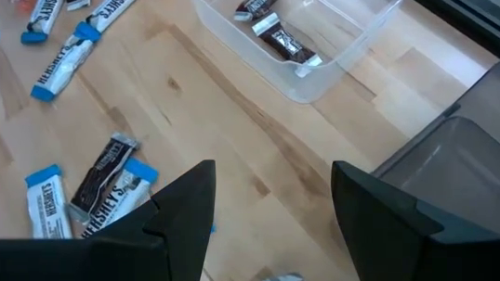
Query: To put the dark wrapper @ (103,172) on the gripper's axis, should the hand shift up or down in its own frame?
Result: down
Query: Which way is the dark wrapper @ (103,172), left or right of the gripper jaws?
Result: left
